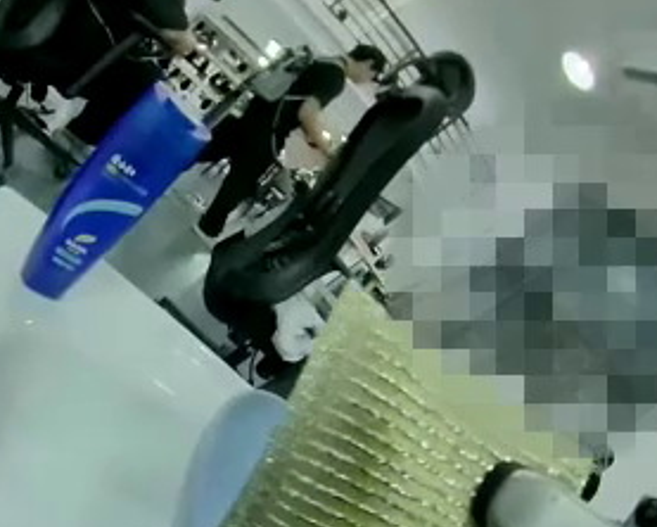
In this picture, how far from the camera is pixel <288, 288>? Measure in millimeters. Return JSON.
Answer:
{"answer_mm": 810}
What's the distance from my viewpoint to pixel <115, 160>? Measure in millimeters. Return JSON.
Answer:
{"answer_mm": 206}
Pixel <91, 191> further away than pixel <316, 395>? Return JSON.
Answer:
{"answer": true}
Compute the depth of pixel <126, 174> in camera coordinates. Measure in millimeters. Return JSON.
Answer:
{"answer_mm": 212}
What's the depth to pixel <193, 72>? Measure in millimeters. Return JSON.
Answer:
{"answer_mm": 5271}
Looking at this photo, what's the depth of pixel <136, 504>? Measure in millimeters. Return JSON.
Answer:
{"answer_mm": 244}
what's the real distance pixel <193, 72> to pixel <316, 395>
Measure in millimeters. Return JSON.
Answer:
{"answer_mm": 6254}
